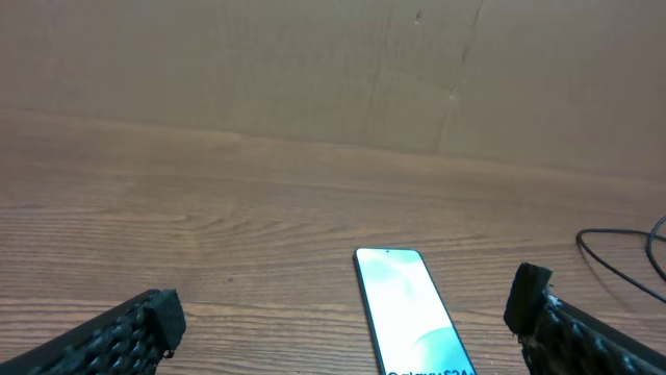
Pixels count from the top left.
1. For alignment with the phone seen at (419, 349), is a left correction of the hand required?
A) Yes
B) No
B
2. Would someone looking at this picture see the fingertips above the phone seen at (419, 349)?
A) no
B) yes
B
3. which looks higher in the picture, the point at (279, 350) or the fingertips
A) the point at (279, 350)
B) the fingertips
B
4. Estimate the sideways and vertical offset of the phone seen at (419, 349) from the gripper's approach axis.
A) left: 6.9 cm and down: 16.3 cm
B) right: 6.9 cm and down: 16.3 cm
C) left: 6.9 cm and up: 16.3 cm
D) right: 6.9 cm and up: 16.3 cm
B
